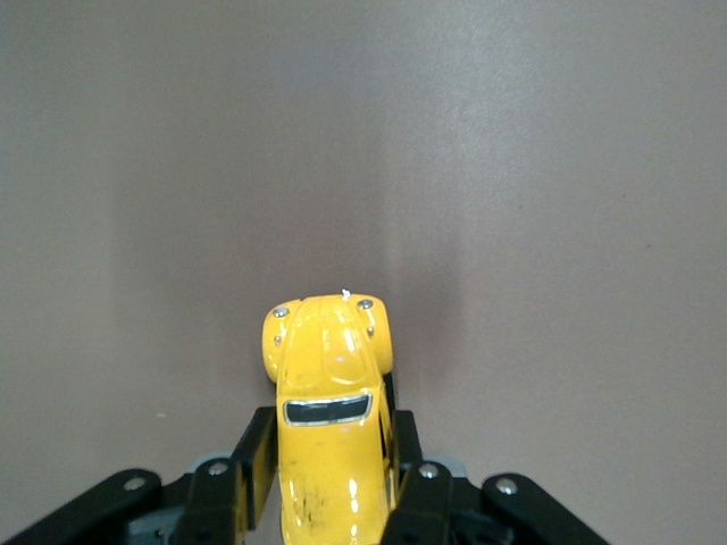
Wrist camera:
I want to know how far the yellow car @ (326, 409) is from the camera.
14.3 cm.
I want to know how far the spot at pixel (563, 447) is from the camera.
17.3 cm.
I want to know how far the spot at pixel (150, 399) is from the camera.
18.1 cm.
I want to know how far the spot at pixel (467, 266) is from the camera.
17.8 cm.
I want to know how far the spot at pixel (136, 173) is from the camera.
18.5 cm.
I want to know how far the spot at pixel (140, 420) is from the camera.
18.1 cm.
